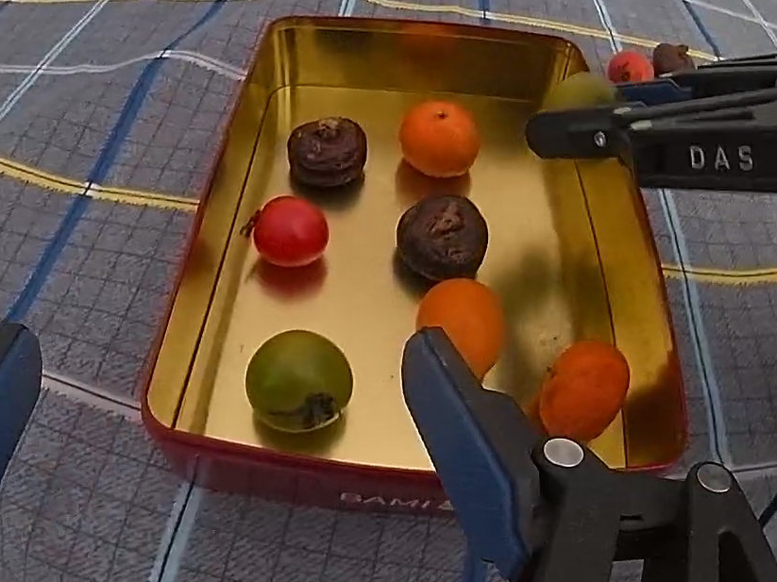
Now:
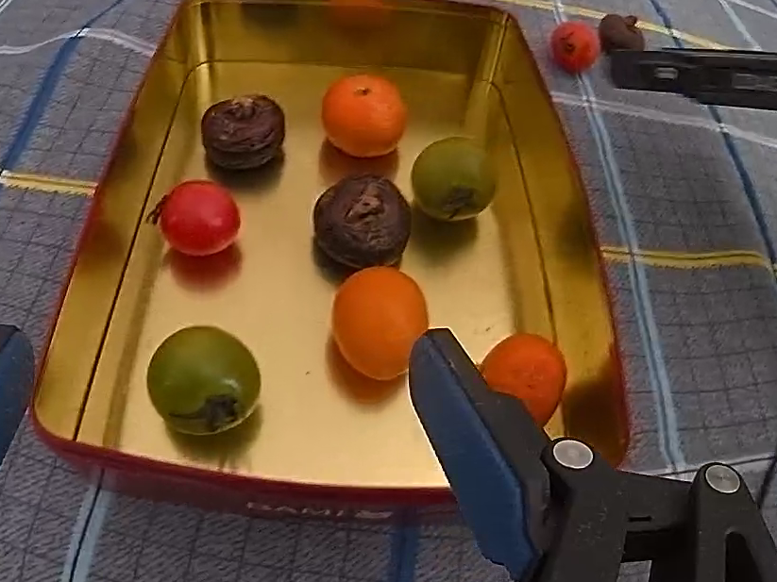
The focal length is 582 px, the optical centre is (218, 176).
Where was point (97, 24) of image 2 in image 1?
[179, 46]
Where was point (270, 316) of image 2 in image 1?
[358, 323]
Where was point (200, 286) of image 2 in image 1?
[290, 294]
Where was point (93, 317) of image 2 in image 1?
[192, 323]
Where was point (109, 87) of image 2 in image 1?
[194, 107]
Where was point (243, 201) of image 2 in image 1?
[329, 217]
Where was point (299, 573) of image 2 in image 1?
[382, 563]
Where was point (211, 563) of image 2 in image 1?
[300, 555]
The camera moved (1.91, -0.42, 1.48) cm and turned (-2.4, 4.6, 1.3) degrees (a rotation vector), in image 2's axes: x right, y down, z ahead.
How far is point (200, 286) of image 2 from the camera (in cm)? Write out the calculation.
Same point in image 1: (290, 294)
Lens distortion: small
Corrected for the turn = (290, 294) rotated by (2.4, -4.6, -1.3) degrees = (245, 267)
Parallax in x = 245 - 200 = 45 px
Pixels from centre = 245 - 218 = 27 px
Depth = (focal length · move right - pixels from centre · move ahead) / parallax = (582 · 1.91 - 27 · 1.48) / 45 = (1111.62 - 39.96) / 45 = 1071.66 / 45 = 23.8 cm
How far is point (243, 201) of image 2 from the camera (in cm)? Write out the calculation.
Same point in image 1: (329, 217)
Lens distortion: small
Corrected for the turn = (329, 217) rotated by (2.4, -4.6, -1.3) degrees = (282, 190)
Parallax in x = 282 - 243 = 39 px
Pixels from centre = 282 - 218 = 64 px
Depth = (focal length · move right - pixels from centre · move ahead) / parallax = (582 · 1.91 - 64 · 1.48) / 39 = (1111.62 - 94.72) / 39 = 1016.9 / 39 = 26.1 cm
